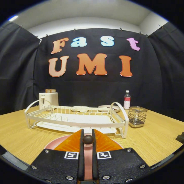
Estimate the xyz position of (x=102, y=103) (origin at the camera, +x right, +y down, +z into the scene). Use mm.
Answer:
(112, 129, 865)

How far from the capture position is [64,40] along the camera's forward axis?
917 millimetres

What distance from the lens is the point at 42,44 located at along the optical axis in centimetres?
94.1

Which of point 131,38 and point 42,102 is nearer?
point 42,102

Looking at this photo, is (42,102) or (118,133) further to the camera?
(42,102)

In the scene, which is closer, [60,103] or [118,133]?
[118,133]

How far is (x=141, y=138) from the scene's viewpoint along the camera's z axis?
0.210m

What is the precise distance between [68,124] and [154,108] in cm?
98.6

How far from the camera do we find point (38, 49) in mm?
940

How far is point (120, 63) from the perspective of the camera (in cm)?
86.5

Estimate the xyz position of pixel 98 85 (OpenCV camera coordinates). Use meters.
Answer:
(0.066, -0.075, 0.874)

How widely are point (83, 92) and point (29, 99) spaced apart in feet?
2.310

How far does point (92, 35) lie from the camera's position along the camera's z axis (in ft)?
2.938

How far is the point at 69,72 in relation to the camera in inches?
35.25

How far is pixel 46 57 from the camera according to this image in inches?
36.23

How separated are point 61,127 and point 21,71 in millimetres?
990

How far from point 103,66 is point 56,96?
59.8 centimetres

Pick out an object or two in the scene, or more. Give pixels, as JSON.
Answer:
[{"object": "tabletop", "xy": [159, 138]}]
